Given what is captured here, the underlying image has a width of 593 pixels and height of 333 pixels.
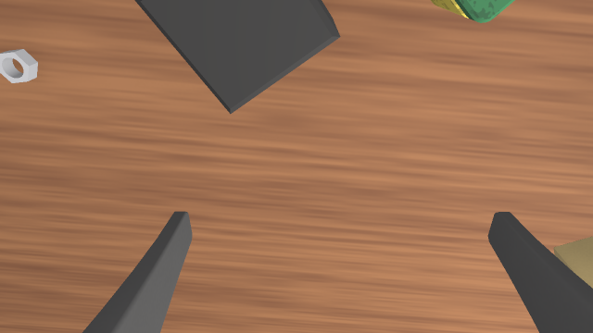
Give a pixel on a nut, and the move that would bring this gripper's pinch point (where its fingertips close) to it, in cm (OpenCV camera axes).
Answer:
(12,71), offset (-10.7, -4.9, 1.6)

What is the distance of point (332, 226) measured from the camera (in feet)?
0.52

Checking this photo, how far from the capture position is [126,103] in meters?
0.13

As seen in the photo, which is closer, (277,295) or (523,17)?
(523,17)

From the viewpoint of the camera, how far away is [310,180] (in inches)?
5.79

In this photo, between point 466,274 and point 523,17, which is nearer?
point 523,17

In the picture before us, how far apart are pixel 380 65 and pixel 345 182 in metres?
0.05

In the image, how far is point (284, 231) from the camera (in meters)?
0.16

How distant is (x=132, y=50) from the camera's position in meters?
0.12

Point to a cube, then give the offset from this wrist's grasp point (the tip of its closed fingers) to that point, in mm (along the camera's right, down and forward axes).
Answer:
(243, 40), offset (-25, -47, -21)

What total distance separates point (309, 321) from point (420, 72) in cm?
13.0

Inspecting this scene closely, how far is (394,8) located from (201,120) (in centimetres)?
7.4

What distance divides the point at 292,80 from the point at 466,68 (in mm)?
58

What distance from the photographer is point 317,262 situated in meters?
0.17

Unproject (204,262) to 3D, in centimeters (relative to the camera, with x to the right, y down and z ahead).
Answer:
(-4.1, 4.3, 16.9)

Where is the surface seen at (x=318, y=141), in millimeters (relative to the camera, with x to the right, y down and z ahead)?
(8, -9, 139)

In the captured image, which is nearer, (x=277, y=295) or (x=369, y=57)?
(x=369, y=57)

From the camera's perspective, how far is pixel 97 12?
0.387 feet

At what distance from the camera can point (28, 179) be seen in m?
0.15
